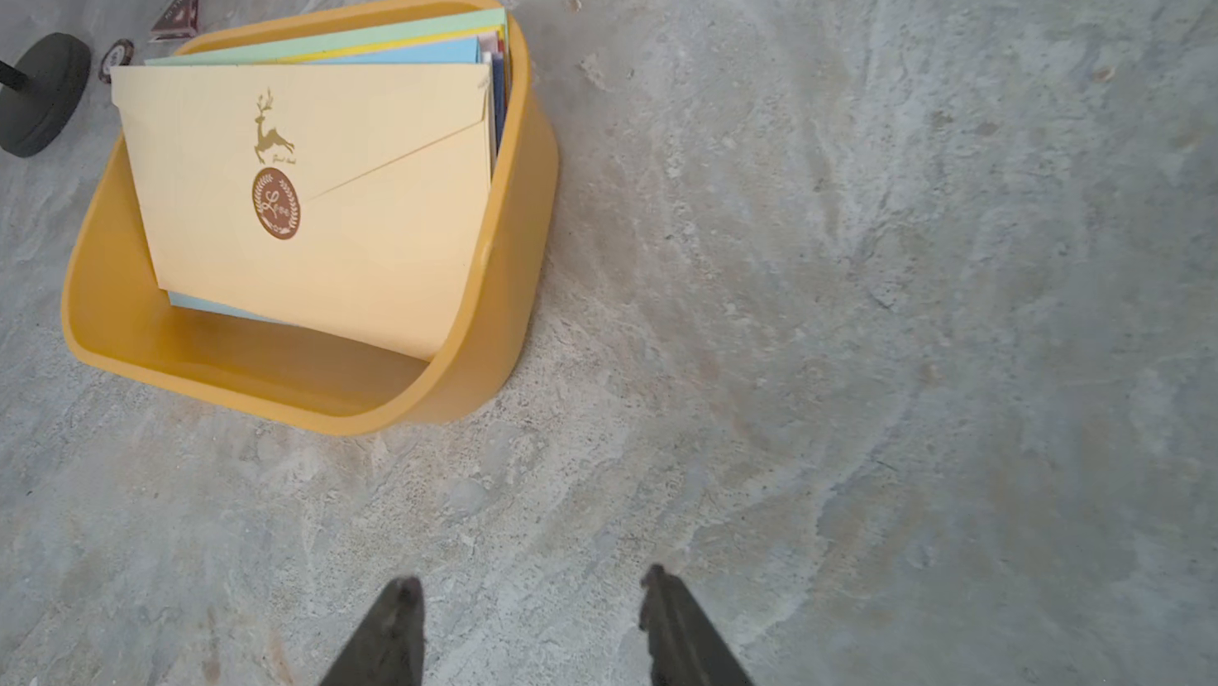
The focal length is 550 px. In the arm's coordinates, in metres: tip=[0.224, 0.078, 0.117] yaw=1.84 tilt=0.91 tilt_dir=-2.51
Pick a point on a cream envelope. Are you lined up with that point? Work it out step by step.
Cream envelope: at (313, 178)
Where the gripper would land if lowered vertically: (667, 555)
Error right in the image ≈ -0.127 m
Error up in the image ≈ 0.135 m
Image right, in the arm's axes = (cos(yaw), sin(yaw)) = (cos(1.84), sin(1.84)) = (-0.266, 0.964)
Image up, in the arm's axes = (-sin(yaw), cos(yaw)) = (-0.964, -0.266)
Move = error right · image right + error up · image up = -0.127 · (-0.266, 0.964) + 0.135 · (-0.964, -0.266) = (-0.096, -0.158) m
Goal = tip + move = (0.224, 0.078) + (-0.096, -0.158) = (0.128, -0.080) m
Length of the move = √((-0.096)² + (-0.158)²) = 0.185 m
Lined up (within 0.02 m)? 0.185 ≥ 0.02, so no
